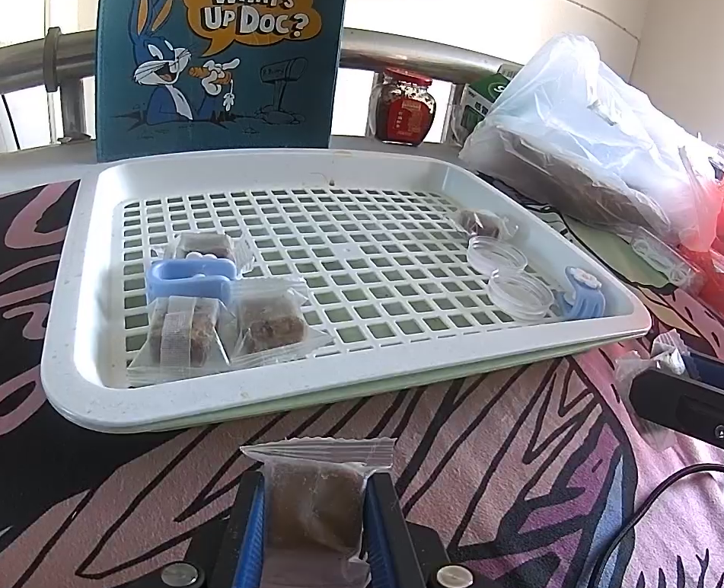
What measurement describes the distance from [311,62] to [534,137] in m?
0.260

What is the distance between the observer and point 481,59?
640 mm

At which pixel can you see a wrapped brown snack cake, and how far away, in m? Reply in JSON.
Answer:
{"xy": [314, 503], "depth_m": 0.105}

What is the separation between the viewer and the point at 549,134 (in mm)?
502

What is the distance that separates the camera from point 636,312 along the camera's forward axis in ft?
0.821

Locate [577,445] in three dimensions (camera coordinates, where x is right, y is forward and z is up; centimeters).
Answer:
(10.4, 19.8, -6.8)

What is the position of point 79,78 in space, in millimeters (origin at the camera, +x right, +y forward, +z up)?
(-314, 433, 268)

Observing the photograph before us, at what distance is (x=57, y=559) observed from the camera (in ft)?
0.354

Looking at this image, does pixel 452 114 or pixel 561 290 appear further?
pixel 452 114

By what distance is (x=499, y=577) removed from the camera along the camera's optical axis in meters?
0.136

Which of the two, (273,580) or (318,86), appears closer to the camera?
(273,580)

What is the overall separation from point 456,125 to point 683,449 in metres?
0.558

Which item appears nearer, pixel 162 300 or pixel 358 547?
pixel 358 547

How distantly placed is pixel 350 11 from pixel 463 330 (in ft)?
5.395

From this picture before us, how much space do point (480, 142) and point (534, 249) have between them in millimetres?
234

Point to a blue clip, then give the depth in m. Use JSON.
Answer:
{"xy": [192, 278], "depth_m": 0.196}

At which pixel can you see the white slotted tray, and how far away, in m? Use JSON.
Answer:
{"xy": [234, 411], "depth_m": 0.137}

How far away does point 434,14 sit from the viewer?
160.7 cm

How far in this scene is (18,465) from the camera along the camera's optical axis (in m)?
0.131

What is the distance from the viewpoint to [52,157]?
417 millimetres
